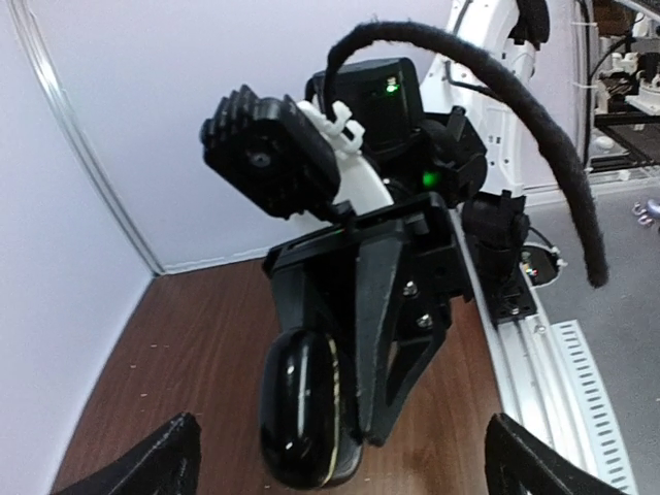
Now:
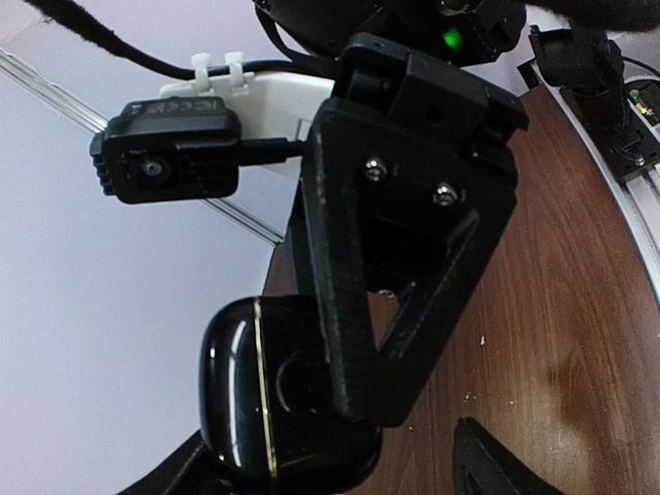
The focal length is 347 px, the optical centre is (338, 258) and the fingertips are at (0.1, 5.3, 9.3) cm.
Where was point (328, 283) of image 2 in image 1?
[373, 352]
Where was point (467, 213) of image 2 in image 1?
[425, 335]
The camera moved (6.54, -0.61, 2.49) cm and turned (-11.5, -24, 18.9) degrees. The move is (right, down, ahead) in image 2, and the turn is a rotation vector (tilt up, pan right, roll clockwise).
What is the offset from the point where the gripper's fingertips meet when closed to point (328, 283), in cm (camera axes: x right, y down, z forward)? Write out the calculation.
Match in image 1: (373, 352)
Lens distortion: small
With the camera's turn undone = (373, 352) rotated by (11.5, 24, -18.9) degrees = (552, 245)
Disparity in x = 552 - 328 = 224 px
Pixels from centre = 552 - 338 = 214 px
Depth = (focal length * move right - pixels from centre * move ahead) / disparity = (347 * 6.54 - 214 * 2.49) / 224 = (2269.38 - 532.86) / 224 = 1736.52 / 224 = 7.8 cm
Right of the camera = (x - centre x) * depth / focal length = (328 - 338) * 7.8 / 347 = -0.2 cm
Down from the camera = (y - centre y) * depth / focal length = (283 - 258) * 7.8 / 347 = 0.6 cm
Offset = (right, down, depth) - fingertips = (-0.2, 0.6, 7.8) - (0.1, 5.3, 9.3) = (-0.3, -4.7, -1.5) cm
Would closing now pinch that exact spot? no
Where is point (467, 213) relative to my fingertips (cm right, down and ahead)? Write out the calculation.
Match in image 1: (425, 335)
Lens distortion: small
With the camera's turn undone = (425, 335) rotated by (11.5, 24, -18.9) degrees = (619, 207)
Disparity in x = 619 - 467 = 152 px
Pixels from centre = 619 - 338 = 281 px
Depth = (focal length * move right - pixels from centre * move ahead) / disparity = (347 * 6.54 - 281 * 2.49) / 152 = (2269.38 - 699.69) / 152 = 1569.69 / 152 = 10.3 cm
Right of the camera ≈ 4.0 cm
Down from the camera ≈ -1.4 cm
Offset = (right, down, depth) - fingertips = (4.0, -1.4, 10.3) - (0.1, 5.3, 9.3) = (3.9, -6.7, 1.0) cm
Would closing now pinch that exact spot? no
